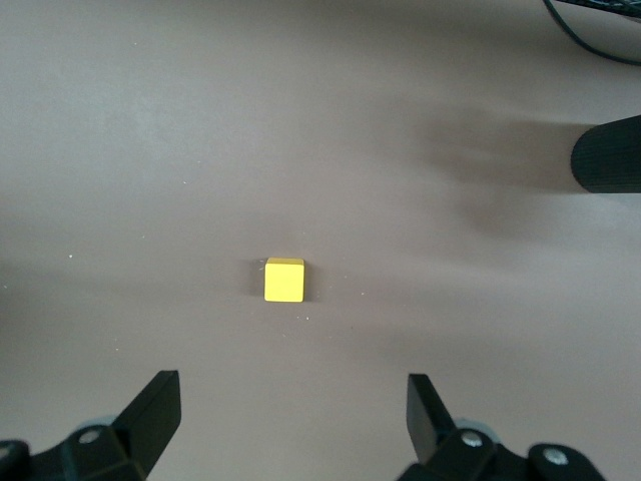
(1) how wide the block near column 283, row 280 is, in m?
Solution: 0.053 m.
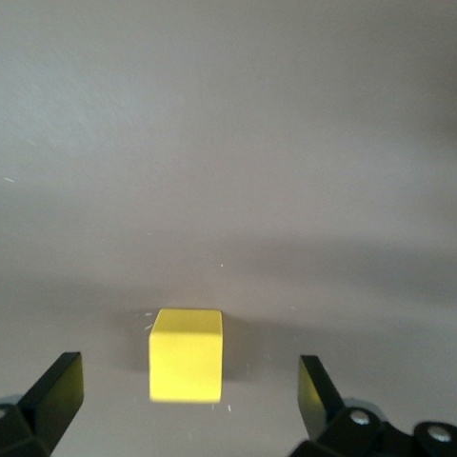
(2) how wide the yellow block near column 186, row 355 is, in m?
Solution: 0.050 m.
